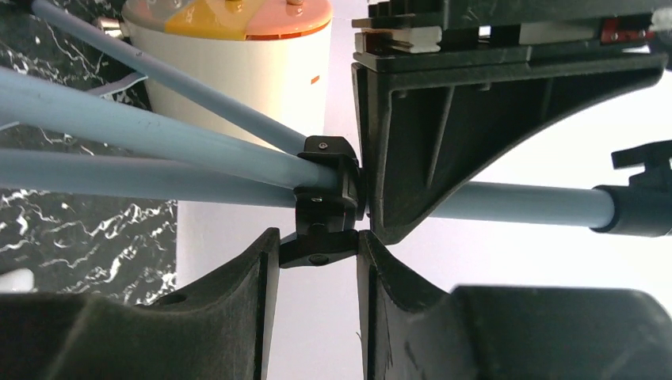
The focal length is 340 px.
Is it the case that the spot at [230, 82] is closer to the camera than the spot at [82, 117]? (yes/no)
no

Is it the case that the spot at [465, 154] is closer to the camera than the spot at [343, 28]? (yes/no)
yes

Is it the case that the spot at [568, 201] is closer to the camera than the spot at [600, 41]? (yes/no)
no

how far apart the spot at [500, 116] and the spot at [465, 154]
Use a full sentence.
The direct distance between the spot at [500, 116] and the spot at [465, 154] works out to 1.9 cm.

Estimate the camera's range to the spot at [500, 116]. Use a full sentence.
Measured from the camera, the spot at [500, 116] is 12.9 cm away.

